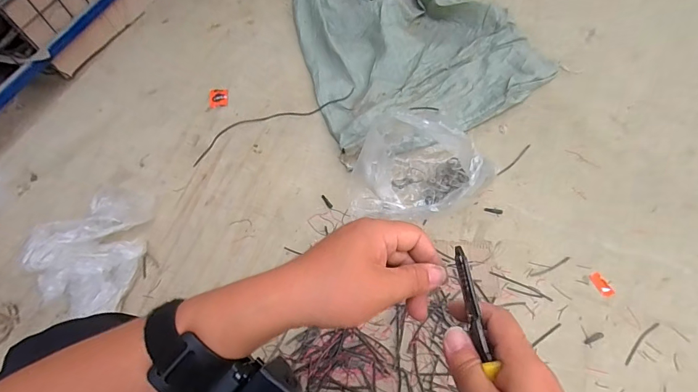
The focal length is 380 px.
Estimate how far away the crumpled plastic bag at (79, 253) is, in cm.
78.5
